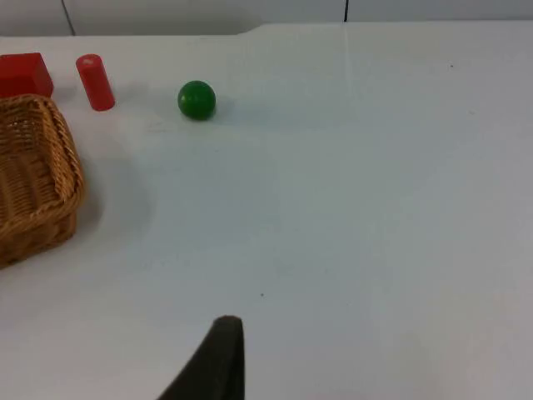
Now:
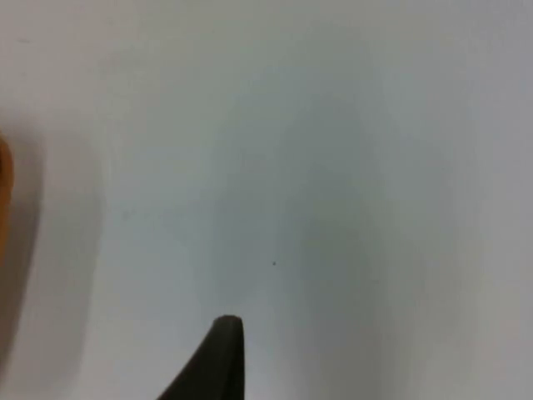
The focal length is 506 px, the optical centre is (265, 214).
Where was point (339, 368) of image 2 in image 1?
[313, 367]
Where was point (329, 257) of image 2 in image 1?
[302, 286]
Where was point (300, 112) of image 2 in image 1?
[276, 193]
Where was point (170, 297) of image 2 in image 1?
[172, 319]
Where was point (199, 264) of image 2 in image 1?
[197, 295]
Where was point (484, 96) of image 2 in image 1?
[410, 181]
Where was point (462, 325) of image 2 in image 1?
[412, 331]
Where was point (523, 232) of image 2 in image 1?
[451, 265]
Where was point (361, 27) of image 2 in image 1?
[317, 144]
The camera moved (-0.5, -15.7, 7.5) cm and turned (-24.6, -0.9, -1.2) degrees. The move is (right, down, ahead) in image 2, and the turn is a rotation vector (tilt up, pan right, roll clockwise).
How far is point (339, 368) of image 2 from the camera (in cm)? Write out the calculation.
Match in image 1: (313, 367)
Lens distortion: small
Without the rotation = (313, 367) rotated by (24.6, 0.9, 1.2) degrees = (319, 146)
Shift in y = 146 - 368 = -222 px
Pixels from centre = 146 - 214 = -68 px
Depth = (focal length * move down - pixels from centre * move ahead) / shift = (506 * (-15.7) - (-68) * 7.5) / (-222) = (-7944.2 - (-510)) / (-222) = -7434.2 / (-222) = 33.5 cm
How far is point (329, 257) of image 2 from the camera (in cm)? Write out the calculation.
Match in image 1: (302, 286)
Lens distortion: small
Without the rotation = (302, 286) rotated by (24.6, 0.9, 1.2) degrees = (312, 65)
Shift in y = 65 - 257 = -192 px
Pixels from centre = 65 - 214 = -149 px
Depth = (focal length * move down - pixels from centre * move ahead) / shift = (506 * (-15.7) - (-149) * 7.5) / (-192) = (-7944.2 - (-1117.5)) / (-192) = -6826.7 / (-192) = 35.6 cm
